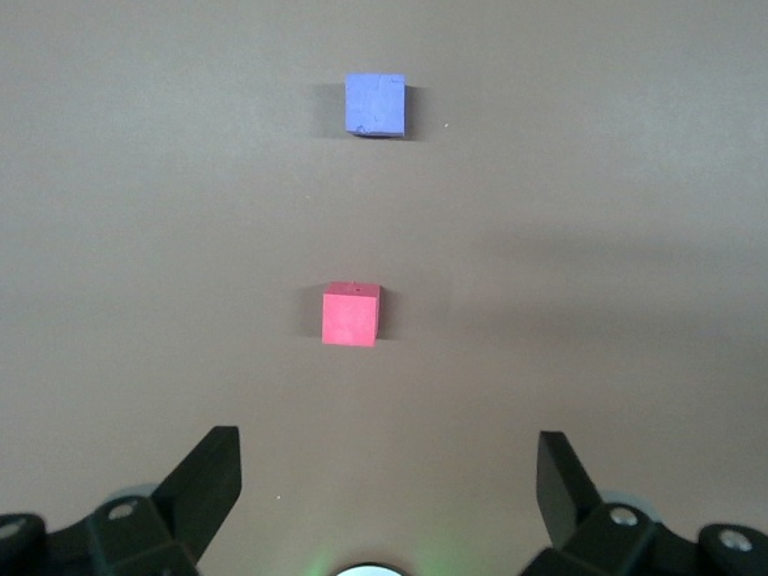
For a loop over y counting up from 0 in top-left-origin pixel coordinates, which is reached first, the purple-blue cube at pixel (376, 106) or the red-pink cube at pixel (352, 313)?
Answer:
the purple-blue cube
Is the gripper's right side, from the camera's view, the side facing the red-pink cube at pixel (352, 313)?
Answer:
no
